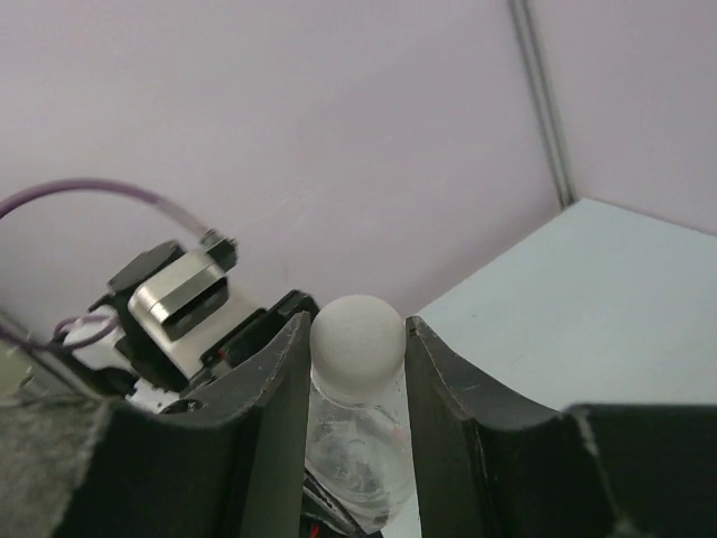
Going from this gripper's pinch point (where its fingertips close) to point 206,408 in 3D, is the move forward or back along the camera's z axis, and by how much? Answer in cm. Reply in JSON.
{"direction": "back", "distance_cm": 7.9}

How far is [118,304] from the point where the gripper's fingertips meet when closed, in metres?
0.221

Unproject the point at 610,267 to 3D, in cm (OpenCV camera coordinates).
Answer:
(43.0, -0.8, 75.9)

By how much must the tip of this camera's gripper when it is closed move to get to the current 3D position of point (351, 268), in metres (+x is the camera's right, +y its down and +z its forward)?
(-0.024, -0.023, 0.741)

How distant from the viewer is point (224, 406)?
7.3cm

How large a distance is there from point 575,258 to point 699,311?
9.02 inches

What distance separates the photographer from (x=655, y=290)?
0.679 m

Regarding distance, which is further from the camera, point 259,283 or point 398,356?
point 259,283

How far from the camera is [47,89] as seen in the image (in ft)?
1.962

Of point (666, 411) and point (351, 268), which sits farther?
point (351, 268)

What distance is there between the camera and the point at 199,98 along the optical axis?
0.672m

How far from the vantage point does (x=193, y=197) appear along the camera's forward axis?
0.728 metres

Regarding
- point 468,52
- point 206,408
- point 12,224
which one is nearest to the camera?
point 206,408

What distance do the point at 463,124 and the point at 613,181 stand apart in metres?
0.315

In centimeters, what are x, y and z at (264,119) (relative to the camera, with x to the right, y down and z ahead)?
(-16.2, -25.1, 71.9)

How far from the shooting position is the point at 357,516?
22.9 centimetres

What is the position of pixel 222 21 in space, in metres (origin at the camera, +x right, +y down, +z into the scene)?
(-0.209, -0.370, 0.643)

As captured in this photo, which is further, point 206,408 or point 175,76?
point 175,76

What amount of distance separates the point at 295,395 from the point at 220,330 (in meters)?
0.175

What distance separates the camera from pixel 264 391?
8.1 centimetres

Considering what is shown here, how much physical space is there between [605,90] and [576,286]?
34.0cm

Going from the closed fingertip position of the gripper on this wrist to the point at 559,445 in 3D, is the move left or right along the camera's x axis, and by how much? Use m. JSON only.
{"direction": "right", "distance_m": 0.019}

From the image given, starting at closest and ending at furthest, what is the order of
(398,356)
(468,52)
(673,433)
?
1. (673,433)
2. (398,356)
3. (468,52)

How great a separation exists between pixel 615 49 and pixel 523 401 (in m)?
0.802

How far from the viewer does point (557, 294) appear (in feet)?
2.519

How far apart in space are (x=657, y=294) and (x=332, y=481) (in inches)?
25.95

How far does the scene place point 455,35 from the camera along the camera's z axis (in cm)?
77.3
